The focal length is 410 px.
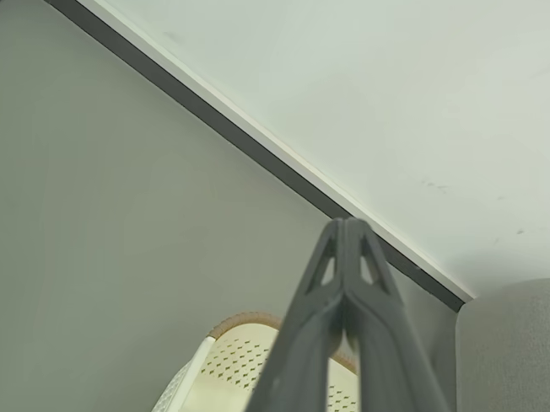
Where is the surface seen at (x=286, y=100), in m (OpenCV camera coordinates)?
(0.021, -0.172, 0.676)

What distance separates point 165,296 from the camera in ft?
1.837

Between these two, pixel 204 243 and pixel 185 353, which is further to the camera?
pixel 204 243

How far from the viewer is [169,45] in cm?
67.7

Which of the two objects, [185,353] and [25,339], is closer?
[25,339]

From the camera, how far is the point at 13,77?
0.596 m

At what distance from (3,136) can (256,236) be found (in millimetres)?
360

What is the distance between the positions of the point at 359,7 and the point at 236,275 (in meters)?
0.426

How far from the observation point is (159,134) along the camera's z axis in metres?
0.686

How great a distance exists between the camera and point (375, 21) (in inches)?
22.04

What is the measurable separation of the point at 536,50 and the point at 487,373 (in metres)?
0.480

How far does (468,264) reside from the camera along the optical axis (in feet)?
2.554

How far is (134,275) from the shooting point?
55.1 cm

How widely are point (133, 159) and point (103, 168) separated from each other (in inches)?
1.86

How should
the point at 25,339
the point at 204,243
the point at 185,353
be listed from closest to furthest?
the point at 25,339 < the point at 185,353 < the point at 204,243

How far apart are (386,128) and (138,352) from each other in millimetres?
479

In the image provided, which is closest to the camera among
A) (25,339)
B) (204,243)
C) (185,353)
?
(25,339)

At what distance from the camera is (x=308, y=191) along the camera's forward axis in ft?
2.545

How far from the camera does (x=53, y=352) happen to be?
1.511 feet

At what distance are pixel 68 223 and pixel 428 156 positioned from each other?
1.750 feet

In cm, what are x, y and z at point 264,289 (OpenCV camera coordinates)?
(-1.4, 13.1, 64.7)

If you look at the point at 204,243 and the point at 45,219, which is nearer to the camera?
the point at 45,219

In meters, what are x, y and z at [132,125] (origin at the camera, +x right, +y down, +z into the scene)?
(-0.214, -0.124, 0.667)
